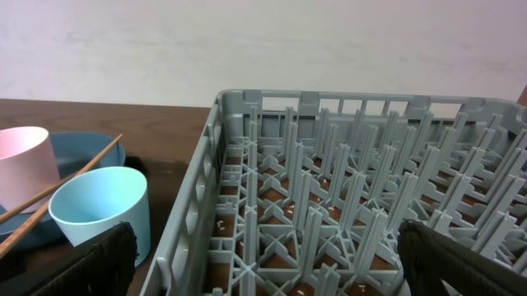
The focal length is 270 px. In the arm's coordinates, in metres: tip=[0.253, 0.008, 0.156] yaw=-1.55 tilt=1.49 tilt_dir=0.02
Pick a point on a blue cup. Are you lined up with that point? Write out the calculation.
Blue cup: pixel (99, 210)
Where the gripper would land if it went straight down: below the picture
Offset right in the picture ≈ -0.160 m
Offset up in the picture ≈ 0.133 m
Picture right, in the arm's axes = (cos(yaw), sin(yaw)) = (cos(-1.55), sin(-1.55)) = (0.021, -1.000)
Picture up, in the arm's axes = (-sin(yaw), cos(yaw)) = (1.000, 0.021)
Move = offset right × picture right + offset up × picture up = -0.160 × (0.021, -1.000) + 0.133 × (1.000, 0.021) = (0.130, 0.163) m
Goal = tip + move = (0.253, 0.008) + (0.130, 0.163) = (0.383, 0.171) m
Distance to move = √(0.130² + 0.163²) = 0.208 m
Lined up (within 0.02 m)? 0.208 ≥ 0.02, so no
